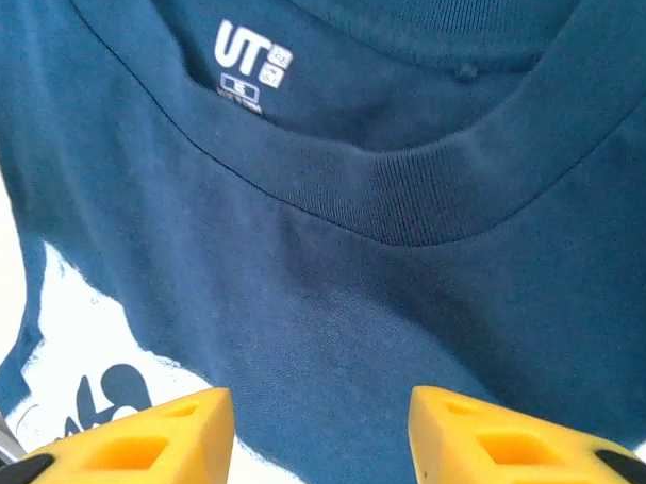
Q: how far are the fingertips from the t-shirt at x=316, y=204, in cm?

6.5

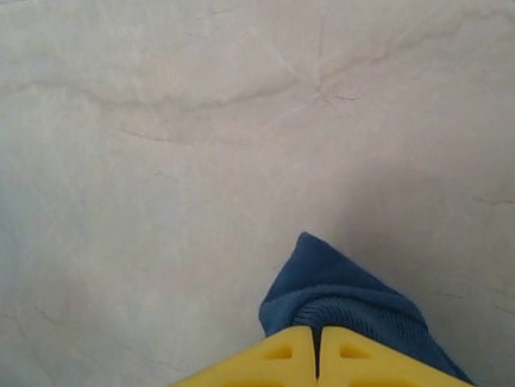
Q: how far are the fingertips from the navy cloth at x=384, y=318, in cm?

3.3

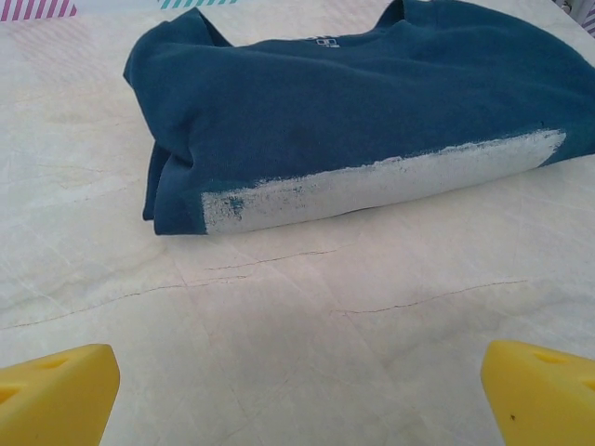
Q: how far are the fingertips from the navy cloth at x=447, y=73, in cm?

17.6

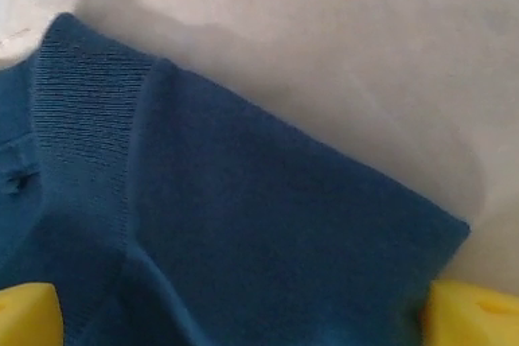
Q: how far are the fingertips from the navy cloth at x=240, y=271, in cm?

0.7

